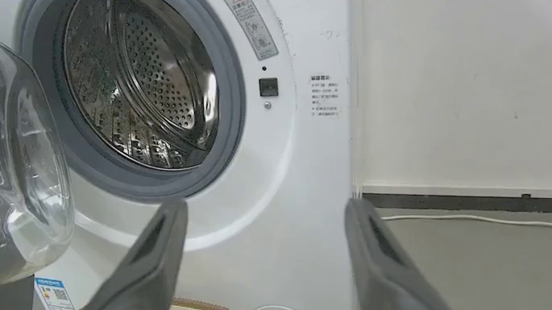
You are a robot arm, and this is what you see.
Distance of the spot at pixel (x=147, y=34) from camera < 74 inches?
yes
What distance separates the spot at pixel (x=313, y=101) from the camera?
I'd say 17.8 inches.
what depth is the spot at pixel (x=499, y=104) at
Its depth is about 36.2 inches.
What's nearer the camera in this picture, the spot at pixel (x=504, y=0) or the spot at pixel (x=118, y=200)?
The spot at pixel (x=118, y=200), I think.
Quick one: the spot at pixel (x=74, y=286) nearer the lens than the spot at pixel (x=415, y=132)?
yes
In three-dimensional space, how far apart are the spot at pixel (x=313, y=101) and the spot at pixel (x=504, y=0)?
Around 24.7 inches.
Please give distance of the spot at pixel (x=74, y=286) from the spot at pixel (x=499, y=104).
About 38.2 inches, straight-line.
